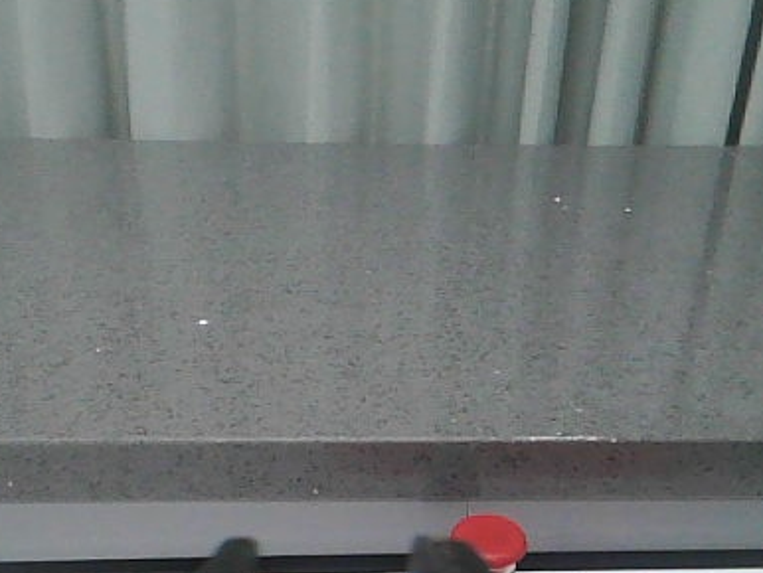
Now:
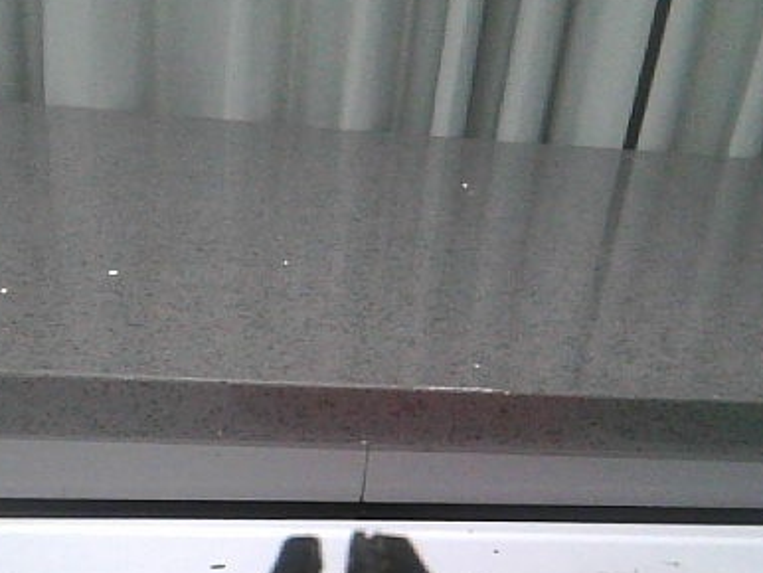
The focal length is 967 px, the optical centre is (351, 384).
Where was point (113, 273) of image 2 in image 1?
[203, 323]
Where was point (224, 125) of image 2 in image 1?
[307, 150]
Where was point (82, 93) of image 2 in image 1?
[167, 126]
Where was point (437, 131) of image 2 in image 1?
[526, 139]
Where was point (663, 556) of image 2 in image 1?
out of view
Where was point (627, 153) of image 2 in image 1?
[729, 150]
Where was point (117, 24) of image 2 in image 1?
[198, 57]
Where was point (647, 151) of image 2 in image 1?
[750, 146]
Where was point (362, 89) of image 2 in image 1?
[446, 104]
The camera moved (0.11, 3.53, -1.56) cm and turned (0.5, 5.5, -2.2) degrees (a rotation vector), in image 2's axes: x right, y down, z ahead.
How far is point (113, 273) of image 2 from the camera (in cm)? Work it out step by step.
Same point in image 1: (203, 323)
Lens distortion: small
Corrected for the turn = (203, 323) rotated by (-0.5, -5.5, 2.2) degrees = (109, 323)
Parallax in y = 323 - 273 = 50 px
Pixels from centre = 323 - 384 = -61 px
Depth = (focal length × move down - pixels from centre × move ahead) / parallax = (967 × 3.53 - (-61) × (-1.56)) / 50 = (3413.51 - 95.16) / 50 = 3318.35 / 50 = 66.4 cm
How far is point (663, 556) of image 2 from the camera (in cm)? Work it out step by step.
Same point in image 1: out of view, so can't triangulate
Estimated depth ≈ 59.9 cm
